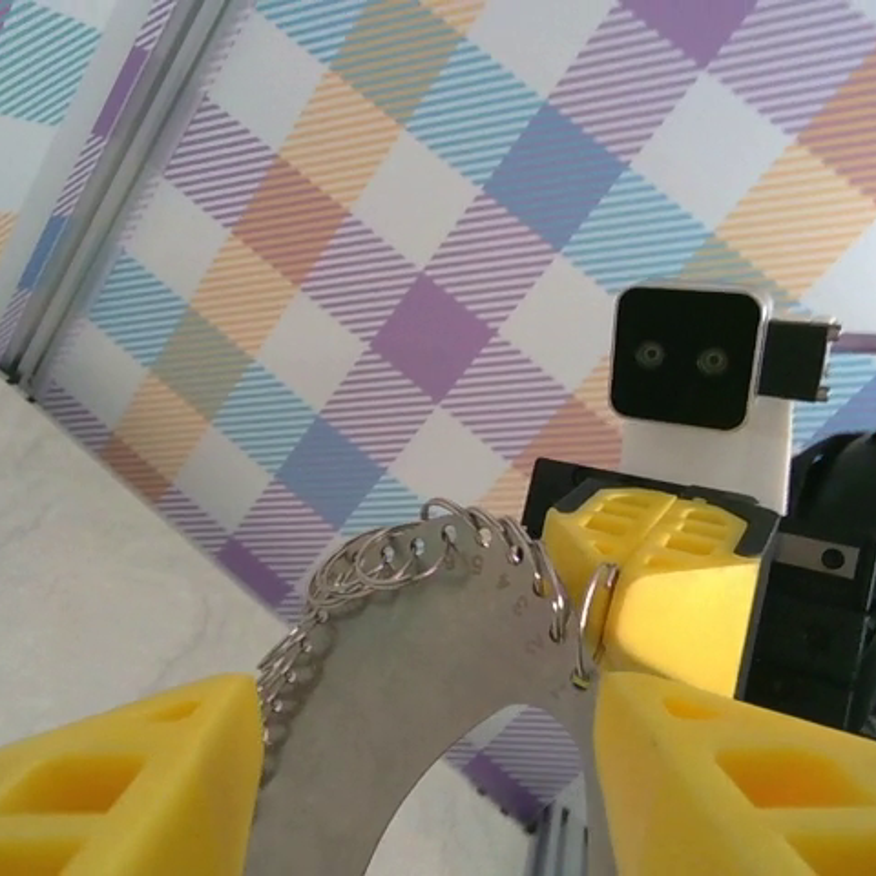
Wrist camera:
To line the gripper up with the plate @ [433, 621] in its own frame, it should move 0.002 meters right and 0.034 meters down.
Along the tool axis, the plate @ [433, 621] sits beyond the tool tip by 0.058 meters.
